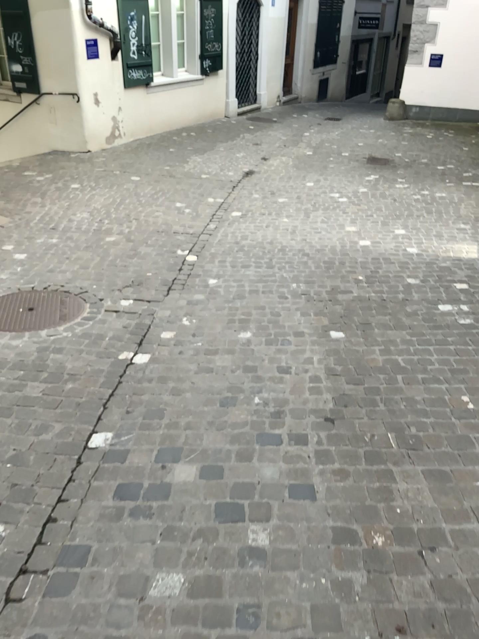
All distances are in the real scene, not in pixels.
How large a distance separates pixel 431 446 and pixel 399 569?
2.29 feet

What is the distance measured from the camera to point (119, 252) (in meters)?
4.77

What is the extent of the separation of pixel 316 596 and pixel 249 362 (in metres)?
1.54

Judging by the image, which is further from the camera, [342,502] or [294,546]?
[342,502]

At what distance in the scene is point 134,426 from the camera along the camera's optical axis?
2.47m

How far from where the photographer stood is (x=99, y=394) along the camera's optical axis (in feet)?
8.89

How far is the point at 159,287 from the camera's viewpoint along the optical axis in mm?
4074

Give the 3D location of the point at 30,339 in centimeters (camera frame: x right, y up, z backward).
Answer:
(-126, -16, -322)

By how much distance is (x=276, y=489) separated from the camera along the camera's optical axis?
2.06 m

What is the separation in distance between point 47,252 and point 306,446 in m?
3.34

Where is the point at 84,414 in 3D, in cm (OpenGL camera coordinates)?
(-73, -49, -255)

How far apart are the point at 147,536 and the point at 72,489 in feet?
1.34

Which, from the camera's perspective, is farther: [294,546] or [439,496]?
[439,496]

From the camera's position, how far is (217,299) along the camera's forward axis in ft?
12.7

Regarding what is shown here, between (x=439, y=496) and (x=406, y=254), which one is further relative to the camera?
(x=406, y=254)

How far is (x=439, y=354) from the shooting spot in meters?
3.06

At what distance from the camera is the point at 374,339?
10.7 ft

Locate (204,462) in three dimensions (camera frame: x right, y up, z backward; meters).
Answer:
(-0.14, -0.62, -2.23)

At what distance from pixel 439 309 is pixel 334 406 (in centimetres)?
145

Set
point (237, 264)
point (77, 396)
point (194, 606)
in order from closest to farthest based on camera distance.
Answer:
1. point (194, 606)
2. point (77, 396)
3. point (237, 264)

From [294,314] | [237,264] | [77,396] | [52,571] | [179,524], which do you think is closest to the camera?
[52,571]

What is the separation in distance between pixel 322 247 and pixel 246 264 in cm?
80

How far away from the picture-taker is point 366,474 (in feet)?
6.99
